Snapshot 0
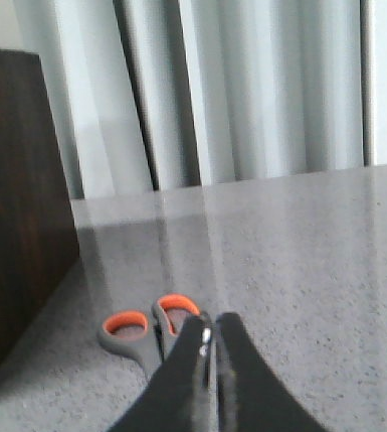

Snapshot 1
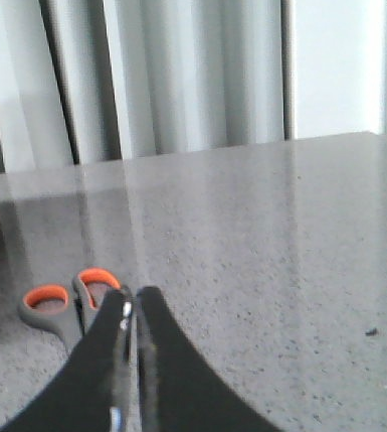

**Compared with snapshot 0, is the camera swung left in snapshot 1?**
no

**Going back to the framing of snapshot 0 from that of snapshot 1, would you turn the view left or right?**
left

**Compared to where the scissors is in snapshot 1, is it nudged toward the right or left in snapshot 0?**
right

